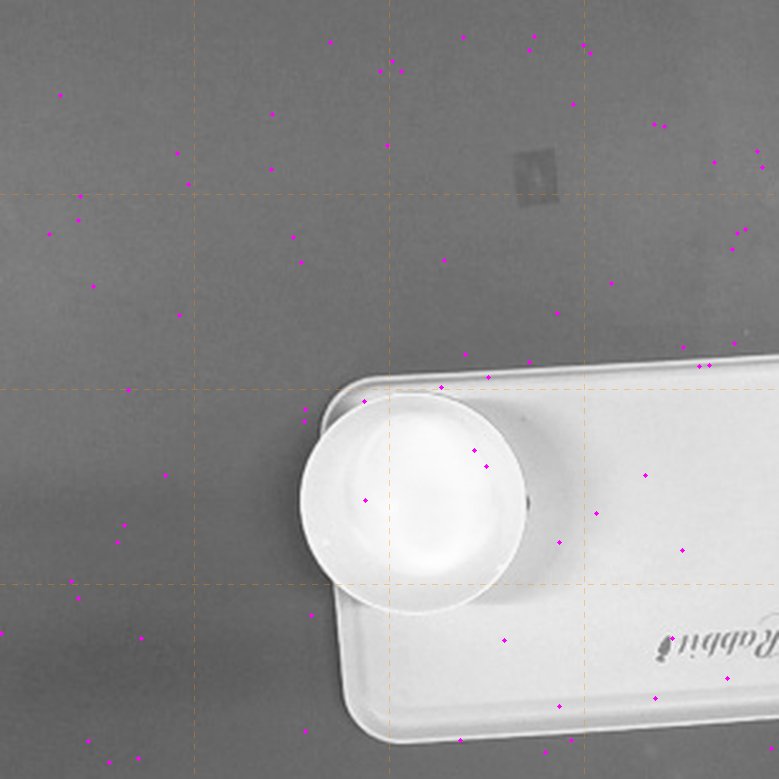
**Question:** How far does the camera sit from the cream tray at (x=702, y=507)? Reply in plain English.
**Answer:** From the viewpoint of this photo, the cream tray at (x=702, y=507) is 57.7 centimeters away.

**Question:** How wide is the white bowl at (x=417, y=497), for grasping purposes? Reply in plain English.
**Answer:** Measured across, the white bowl at (x=417, y=497) comes to 12.0 centimeters.

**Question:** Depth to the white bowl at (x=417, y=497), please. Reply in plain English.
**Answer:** Relative to the camera, the white bowl at (x=417, y=497) sits at a depth of 55.1 centimeters.

